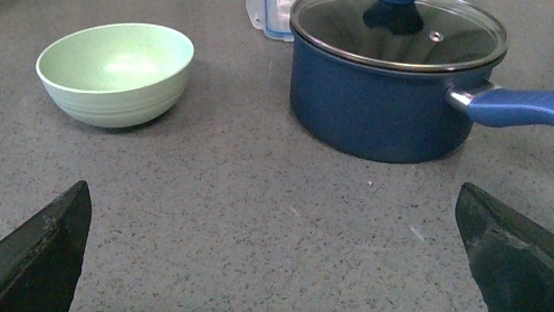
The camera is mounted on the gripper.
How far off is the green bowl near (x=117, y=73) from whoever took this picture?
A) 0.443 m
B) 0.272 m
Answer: A
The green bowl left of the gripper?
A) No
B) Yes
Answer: B
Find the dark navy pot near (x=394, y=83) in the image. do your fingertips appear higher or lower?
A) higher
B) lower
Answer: B
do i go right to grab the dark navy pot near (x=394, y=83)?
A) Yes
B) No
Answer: A
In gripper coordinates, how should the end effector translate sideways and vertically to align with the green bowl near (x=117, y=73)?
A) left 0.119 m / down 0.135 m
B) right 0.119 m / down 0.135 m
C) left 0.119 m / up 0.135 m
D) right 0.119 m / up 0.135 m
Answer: A
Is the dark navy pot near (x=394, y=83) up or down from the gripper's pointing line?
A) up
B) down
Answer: B
